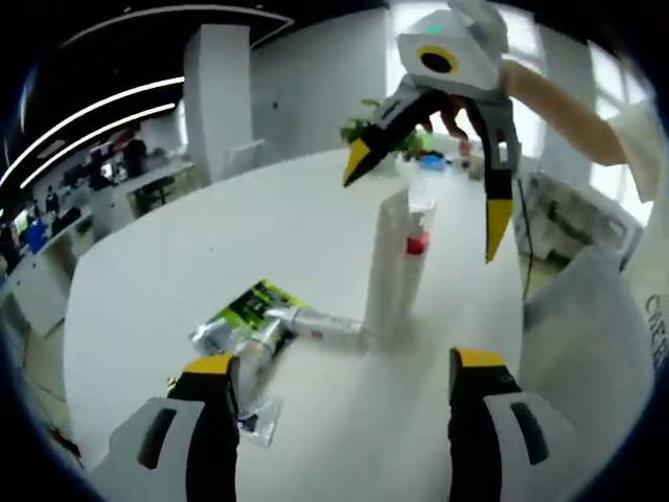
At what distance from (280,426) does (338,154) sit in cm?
148.1

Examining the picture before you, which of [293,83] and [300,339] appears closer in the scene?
[300,339]

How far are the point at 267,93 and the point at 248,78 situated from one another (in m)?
0.606

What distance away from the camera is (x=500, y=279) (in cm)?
34.9

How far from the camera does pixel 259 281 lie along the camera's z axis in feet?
1.155

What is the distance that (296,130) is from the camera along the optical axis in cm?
285.6

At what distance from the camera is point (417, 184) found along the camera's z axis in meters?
0.830

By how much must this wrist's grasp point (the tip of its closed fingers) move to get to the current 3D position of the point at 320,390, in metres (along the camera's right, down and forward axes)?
(-0.019, 0.101, 0.085)

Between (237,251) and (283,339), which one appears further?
(237,251)

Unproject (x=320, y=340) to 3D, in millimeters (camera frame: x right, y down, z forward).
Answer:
(-25, 112, 265)

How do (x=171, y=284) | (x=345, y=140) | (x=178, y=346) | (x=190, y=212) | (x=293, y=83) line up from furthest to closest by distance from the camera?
(x=293, y=83) → (x=345, y=140) → (x=190, y=212) → (x=171, y=284) → (x=178, y=346)

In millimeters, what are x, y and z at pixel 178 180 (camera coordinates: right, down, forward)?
(-2586, -1133, 2755)

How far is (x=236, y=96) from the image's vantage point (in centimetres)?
216.8

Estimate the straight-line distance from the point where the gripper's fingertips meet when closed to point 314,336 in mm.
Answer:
143

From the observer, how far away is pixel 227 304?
311 mm

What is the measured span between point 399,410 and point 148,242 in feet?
2.380

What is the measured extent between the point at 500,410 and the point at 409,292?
20.0 cm

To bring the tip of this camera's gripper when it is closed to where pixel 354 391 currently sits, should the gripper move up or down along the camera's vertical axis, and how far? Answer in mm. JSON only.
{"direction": "down", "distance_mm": 102}

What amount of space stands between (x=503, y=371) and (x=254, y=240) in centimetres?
49.1

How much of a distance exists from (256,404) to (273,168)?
3.649 feet

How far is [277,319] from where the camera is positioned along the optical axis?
0.879 feet

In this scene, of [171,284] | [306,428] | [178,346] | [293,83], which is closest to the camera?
[306,428]

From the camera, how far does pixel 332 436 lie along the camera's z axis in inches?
6.46

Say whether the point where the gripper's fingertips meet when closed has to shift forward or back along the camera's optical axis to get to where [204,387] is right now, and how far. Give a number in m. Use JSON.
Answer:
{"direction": "back", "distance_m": 0.058}

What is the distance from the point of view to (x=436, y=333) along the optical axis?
26.9 centimetres

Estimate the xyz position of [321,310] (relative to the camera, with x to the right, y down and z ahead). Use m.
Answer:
(-0.026, 0.083, 0.310)

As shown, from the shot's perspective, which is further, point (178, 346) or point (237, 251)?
point (237, 251)
